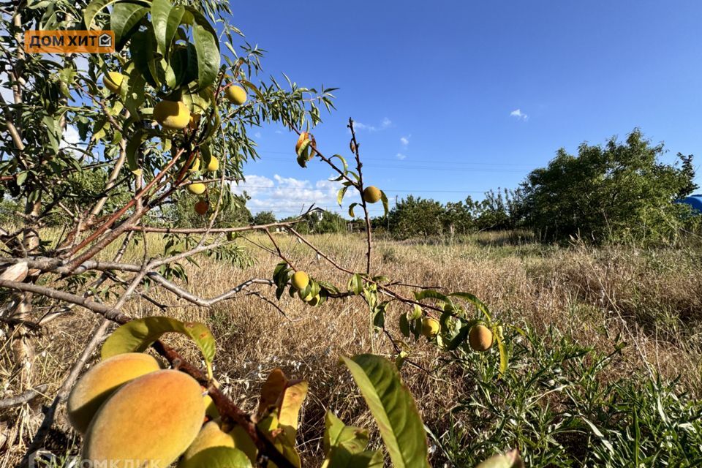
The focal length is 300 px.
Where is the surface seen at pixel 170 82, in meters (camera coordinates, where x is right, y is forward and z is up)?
(-0.27, 0.45, 0.23)

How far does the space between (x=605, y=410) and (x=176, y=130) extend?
147cm

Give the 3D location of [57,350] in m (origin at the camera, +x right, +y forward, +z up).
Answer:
(-1.33, 1.37, -0.53)

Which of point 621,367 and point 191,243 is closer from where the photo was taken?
point 621,367

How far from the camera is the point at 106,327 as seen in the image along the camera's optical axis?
18.0 inches

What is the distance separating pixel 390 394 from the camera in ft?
0.75

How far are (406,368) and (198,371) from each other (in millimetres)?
1289

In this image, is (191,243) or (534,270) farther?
(534,270)

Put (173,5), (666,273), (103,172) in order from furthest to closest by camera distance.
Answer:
(666,273), (103,172), (173,5)

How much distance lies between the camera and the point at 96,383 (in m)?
0.24

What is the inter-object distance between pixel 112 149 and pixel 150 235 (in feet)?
10.0

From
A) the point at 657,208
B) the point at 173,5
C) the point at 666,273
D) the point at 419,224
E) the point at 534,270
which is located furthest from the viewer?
the point at 419,224

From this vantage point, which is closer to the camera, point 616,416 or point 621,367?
point 616,416

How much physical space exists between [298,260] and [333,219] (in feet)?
5.08

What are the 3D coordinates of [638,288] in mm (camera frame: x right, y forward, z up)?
(2375, 2502, -451)

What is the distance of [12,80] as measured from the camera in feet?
3.54

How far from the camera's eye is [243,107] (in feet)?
3.25

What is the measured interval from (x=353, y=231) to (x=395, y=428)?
6.22 metres

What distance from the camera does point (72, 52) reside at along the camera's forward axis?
0.83 m

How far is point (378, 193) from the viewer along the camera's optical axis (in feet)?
2.96

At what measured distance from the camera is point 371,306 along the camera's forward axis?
81 centimetres

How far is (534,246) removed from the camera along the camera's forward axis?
19.7 ft

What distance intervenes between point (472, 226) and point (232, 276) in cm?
1082
